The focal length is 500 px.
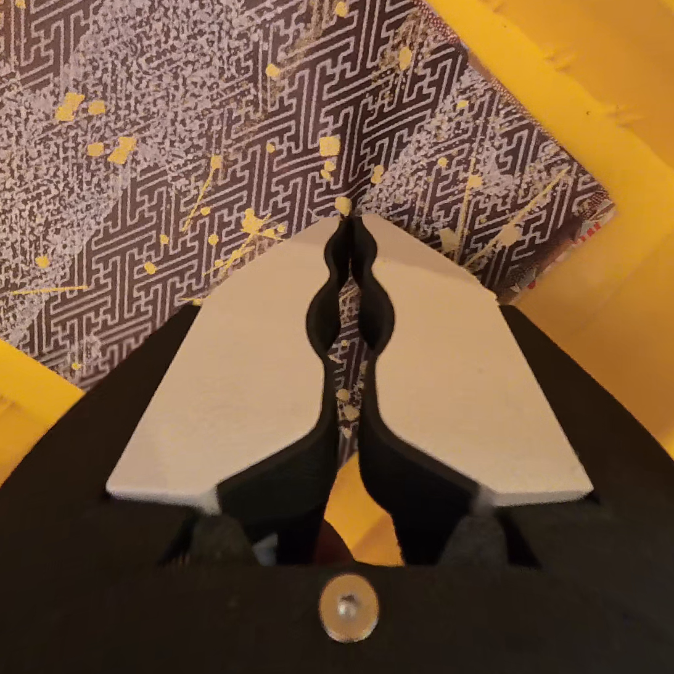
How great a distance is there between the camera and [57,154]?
0.444 feet

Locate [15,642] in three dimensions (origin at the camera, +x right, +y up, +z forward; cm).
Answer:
(-3.2, -2.9, 5.6)

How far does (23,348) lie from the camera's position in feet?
0.535

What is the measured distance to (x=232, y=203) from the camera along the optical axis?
0.139 metres

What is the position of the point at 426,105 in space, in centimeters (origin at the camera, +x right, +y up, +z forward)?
(2.4, 6.4, 12.5)

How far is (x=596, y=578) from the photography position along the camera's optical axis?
0.192 feet

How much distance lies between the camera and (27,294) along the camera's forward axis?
155 millimetres

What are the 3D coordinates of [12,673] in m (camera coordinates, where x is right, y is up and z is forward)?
(-0.029, -0.029, 0.051)

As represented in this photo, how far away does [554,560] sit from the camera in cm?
6.0

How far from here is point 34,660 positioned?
2.04 inches

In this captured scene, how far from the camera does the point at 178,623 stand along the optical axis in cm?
5.3

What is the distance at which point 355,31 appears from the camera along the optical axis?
0.117m

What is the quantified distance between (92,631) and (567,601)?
1.81 inches
